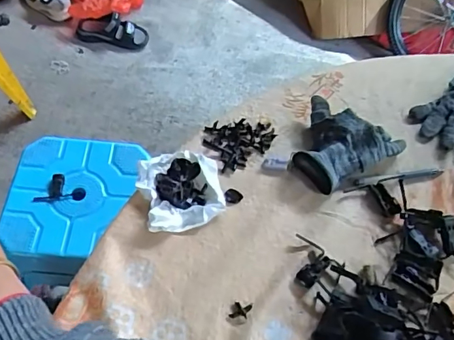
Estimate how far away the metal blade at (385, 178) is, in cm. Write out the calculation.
Edges: (343, 189), (443, 170)
Real span ≈ 12.9 cm
Span in the image = √((443 - 343)² + (189 - 170)²) = 102 px
Focal length ≈ 480 px
Depth = focal length · real span / span in the image = 480 · 12.9 / 102 = 60.7 cm
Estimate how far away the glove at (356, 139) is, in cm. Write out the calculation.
Edges: (310, 98), (403, 151)
Real span ≈ 13.5 cm
Span in the image = √((403 - 310)² + (151 - 98)²) = 107 px
Depth = focal length · real span / span in the image = 480 · 13.5 / 107 = 60.6 cm
